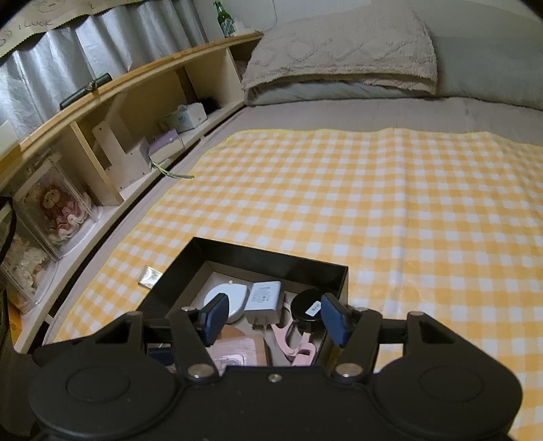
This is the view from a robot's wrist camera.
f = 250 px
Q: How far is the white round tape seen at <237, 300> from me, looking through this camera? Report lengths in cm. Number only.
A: 28.7
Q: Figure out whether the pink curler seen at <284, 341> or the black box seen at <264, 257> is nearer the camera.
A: pink curler
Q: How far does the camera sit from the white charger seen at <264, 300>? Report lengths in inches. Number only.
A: 10.3
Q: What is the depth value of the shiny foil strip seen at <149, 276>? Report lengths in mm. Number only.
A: 354
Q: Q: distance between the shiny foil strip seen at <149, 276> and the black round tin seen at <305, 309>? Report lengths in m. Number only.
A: 0.252
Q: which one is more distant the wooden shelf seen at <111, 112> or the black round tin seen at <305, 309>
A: wooden shelf
